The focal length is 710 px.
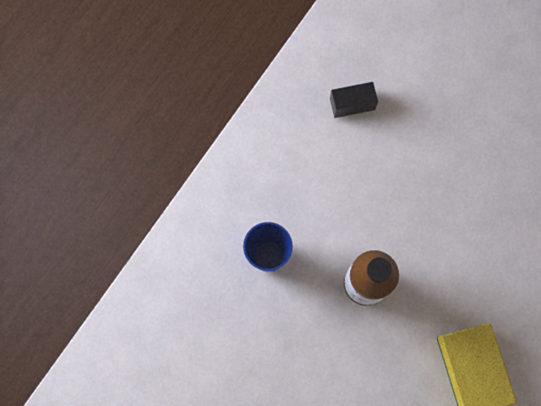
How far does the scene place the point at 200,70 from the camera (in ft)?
5.927

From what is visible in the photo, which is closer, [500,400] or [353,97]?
[500,400]

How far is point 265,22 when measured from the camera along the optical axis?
1.835 metres

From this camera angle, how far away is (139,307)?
102.1cm

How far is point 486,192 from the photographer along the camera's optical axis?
105.4cm

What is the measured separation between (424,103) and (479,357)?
0.386 m

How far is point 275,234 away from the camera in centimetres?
99.9

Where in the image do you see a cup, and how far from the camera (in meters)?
[268, 246], 1.035 meters

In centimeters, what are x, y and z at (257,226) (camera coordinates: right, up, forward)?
(-1.8, -3.2, 96.0)

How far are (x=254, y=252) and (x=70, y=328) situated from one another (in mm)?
808

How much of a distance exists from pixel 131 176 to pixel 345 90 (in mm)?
831

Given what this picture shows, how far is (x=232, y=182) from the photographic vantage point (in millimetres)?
1063

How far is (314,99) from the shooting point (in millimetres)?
1092

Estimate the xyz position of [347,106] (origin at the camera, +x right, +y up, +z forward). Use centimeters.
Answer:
(11.5, 14.2, 105.0)

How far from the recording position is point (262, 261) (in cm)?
103.0

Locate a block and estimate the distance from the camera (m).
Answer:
(353, 100), 1.052 m

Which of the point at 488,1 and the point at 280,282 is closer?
the point at 280,282

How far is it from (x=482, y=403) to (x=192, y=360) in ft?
1.318

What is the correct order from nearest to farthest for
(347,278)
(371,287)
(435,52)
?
1. (371,287)
2. (347,278)
3. (435,52)
